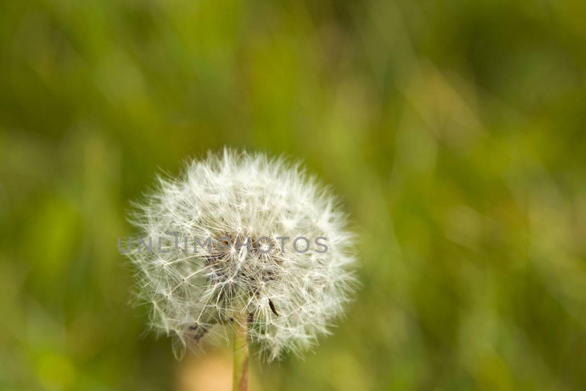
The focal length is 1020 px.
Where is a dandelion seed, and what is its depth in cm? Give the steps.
Pixel: (243, 266)
Endpoints: (132, 220), (353, 283)
Size in pixels = √((353 - 132)² + (283 - 220)²) = 230 px
Real size ≈ 4.5 cm
Distance = focal length × real size / size in pixels = 1020 × 4.5 / 230 = 20.0 cm
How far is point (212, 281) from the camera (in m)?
0.193
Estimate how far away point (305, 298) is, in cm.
20.0
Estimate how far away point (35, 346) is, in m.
0.283
